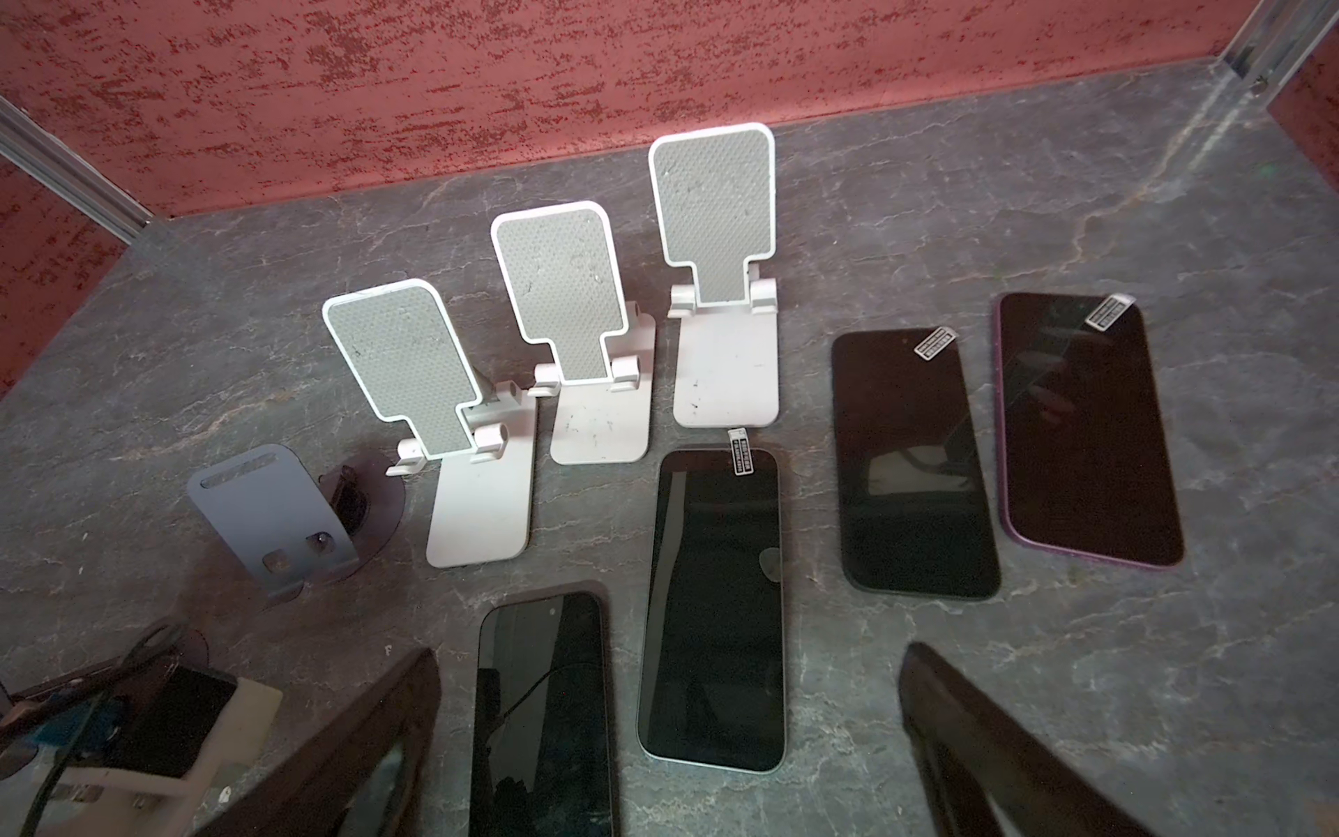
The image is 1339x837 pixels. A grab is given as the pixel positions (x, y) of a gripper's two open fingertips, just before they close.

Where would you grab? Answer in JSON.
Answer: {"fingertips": [[205, 538], [347, 476]]}

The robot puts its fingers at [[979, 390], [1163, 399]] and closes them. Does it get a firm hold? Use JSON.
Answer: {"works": true}

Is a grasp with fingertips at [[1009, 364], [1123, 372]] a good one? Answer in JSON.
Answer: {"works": false, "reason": "too_narrow"}

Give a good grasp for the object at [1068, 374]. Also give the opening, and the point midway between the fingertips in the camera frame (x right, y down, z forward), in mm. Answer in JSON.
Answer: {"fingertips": [[977, 382], [1174, 439]], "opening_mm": 90, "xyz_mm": [224, 2, 258]}

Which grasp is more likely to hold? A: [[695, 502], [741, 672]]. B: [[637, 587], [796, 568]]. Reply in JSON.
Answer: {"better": "B", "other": "too_narrow"}

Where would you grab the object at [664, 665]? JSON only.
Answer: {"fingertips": [[635, 575], [801, 586]]}

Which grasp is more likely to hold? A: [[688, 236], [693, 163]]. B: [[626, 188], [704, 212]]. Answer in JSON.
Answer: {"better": "A", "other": "slips"}

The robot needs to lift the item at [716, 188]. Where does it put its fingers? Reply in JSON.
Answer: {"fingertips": [[642, 212], [792, 185]]}

